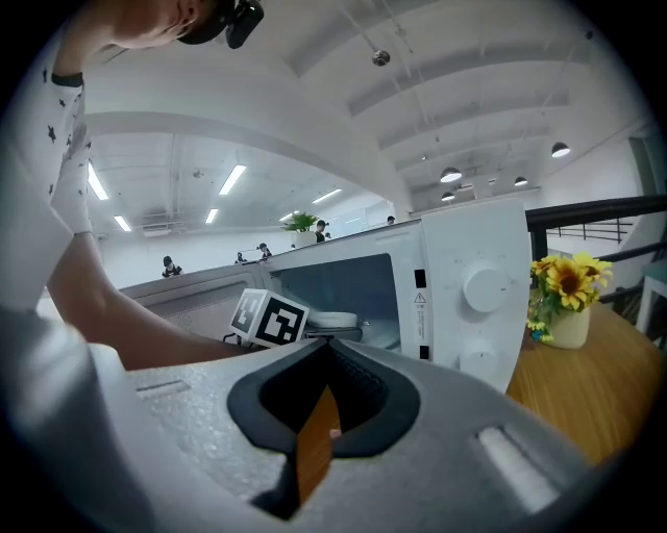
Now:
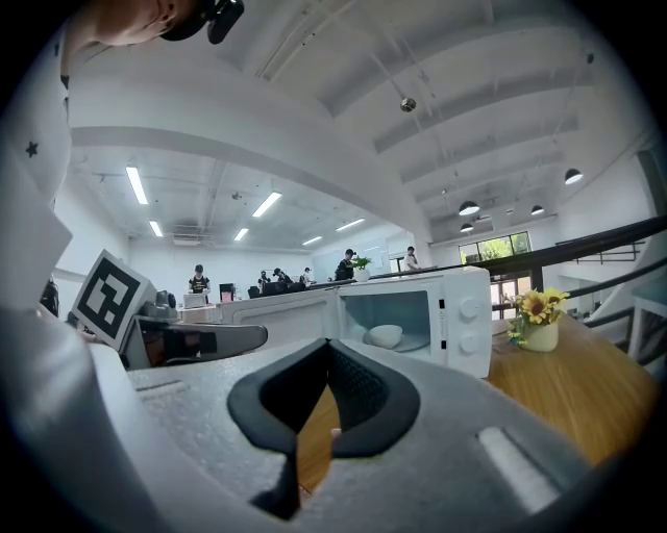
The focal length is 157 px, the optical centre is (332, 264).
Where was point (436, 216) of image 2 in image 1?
[416, 184]
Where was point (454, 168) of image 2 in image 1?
[436, 133]
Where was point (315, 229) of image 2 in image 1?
[291, 203]
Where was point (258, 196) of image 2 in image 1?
[225, 172]
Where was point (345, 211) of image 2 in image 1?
[321, 182]
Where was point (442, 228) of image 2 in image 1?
[423, 197]
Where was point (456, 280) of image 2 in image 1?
[451, 223]
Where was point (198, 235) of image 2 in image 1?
[168, 223]
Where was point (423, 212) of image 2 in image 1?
[403, 181]
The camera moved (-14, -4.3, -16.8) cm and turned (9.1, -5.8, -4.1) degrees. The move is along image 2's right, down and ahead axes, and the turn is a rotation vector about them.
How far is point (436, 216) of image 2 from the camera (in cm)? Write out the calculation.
In image 1: (416, 184)
Lens distortion: too large to triangulate
Depth ≈ 505.6 cm
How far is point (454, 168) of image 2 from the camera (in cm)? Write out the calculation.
In image 1: (436, 133)
Lens distortion: too large to triangulate
Depth ≈ 301.6 cm
